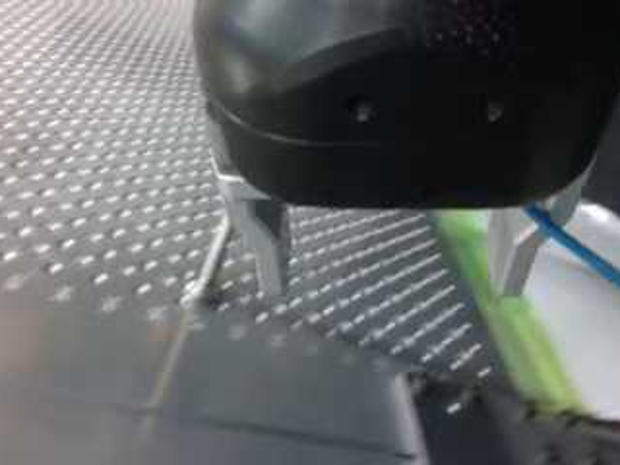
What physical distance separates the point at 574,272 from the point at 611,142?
361 mm

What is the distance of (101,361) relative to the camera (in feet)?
0.806

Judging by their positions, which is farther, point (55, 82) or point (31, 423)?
point (55, 82)

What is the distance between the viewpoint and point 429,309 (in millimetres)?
375

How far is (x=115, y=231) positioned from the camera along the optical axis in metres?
0.321

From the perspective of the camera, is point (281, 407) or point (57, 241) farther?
point (57, 241)

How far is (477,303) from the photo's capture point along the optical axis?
407 millimetres

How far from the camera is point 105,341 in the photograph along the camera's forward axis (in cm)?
25.5

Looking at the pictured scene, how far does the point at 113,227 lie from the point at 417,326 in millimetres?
183

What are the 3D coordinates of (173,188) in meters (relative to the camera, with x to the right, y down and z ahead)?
(-0.086, -0.027, 0.379)

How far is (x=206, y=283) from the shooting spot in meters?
0.300

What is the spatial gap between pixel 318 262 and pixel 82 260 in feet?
0.458

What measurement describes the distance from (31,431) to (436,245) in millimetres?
323

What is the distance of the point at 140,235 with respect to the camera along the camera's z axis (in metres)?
0.326

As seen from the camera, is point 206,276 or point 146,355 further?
point 206,276

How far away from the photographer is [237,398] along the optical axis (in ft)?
0.837

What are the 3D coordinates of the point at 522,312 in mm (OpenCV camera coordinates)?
(156, 59, 422)

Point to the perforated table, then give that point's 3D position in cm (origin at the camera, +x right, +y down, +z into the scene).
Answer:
(49, 146), at (-15.6, -5.2, 36.8)
